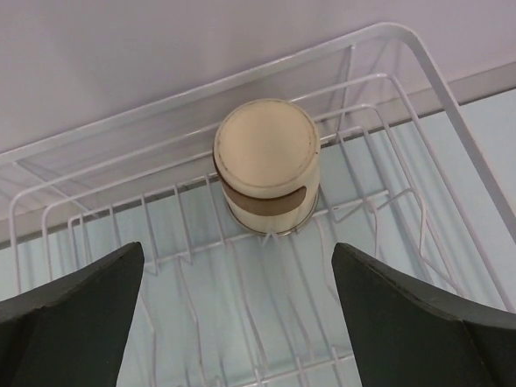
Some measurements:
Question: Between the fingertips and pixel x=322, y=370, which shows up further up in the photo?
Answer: the fingertips

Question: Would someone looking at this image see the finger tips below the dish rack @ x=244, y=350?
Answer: no

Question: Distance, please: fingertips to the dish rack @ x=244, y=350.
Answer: 14.1 cm

